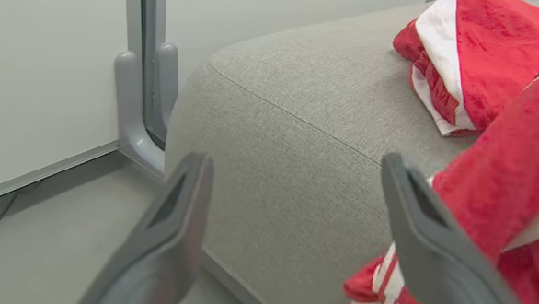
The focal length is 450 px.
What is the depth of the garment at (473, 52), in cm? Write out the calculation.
Real span ~ 12.7 cm
Edge pixels: (420, 100), (528, 4)
Apparent span = sqrt((528 - 420)**2 + (100 - 4)**2) = 144 px
Distance from the camera = focal length * real span / apparent span = 450 * 12.7 / 144 = 39.7 cm
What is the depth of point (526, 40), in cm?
38.5
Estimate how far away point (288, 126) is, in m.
0.432
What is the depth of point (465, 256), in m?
0.073
